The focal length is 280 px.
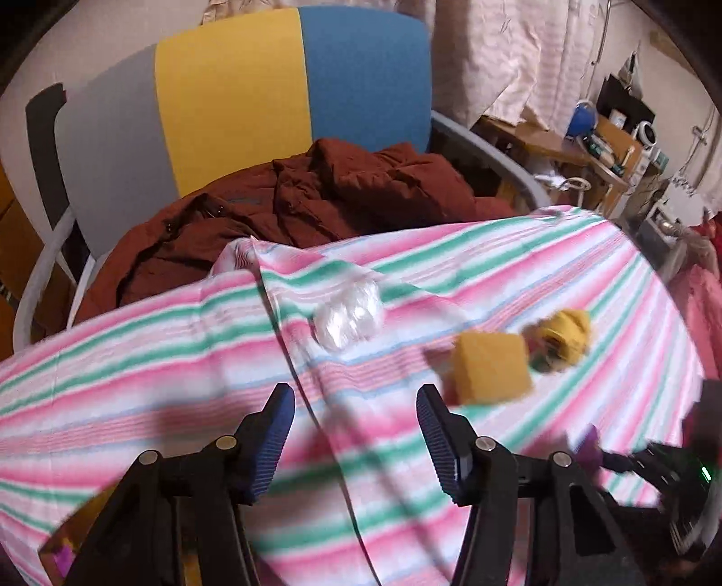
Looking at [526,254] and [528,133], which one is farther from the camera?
[528,133]

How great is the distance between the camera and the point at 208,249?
0.407m

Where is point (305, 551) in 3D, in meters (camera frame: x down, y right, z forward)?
(0.166, -0.035, 0.140)

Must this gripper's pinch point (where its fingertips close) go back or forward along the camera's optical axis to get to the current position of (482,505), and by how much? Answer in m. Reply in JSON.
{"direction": "back", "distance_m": 0.081}

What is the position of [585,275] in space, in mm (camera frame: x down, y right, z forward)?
(-59, 348, 309)

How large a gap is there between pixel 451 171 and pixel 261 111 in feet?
1.653

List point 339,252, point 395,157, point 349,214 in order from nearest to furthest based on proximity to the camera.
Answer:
point 339,252 → point 349,214 → point 395,157

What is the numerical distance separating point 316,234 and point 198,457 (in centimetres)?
46.8

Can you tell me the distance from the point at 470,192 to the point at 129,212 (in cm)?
82.7

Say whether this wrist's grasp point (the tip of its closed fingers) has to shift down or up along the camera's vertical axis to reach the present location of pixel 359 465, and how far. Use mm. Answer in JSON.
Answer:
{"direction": "down", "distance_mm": 71}

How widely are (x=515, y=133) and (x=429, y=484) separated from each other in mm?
935

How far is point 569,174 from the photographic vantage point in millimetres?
761

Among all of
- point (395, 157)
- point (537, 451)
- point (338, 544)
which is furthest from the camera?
point (395, 157)

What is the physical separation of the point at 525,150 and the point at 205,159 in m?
0.887

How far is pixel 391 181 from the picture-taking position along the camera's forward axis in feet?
1.209

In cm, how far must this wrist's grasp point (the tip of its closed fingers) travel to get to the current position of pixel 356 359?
9.7

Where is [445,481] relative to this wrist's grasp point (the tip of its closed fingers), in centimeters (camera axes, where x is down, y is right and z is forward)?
(1.6, 2.8, -5.9)

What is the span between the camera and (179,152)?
0.507m

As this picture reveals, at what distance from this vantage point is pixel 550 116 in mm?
841

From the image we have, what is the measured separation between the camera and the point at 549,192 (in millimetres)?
729

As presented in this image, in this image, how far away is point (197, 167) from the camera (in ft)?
1.821

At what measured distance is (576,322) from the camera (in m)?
0.206

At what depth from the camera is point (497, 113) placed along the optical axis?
0.649m

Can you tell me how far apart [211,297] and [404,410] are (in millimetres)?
216

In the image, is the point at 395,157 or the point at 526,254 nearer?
the point at 526,254

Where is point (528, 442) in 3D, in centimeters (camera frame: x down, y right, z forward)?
(11.3, 15.3, 19.1)

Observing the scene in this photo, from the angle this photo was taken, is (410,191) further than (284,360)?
Yes
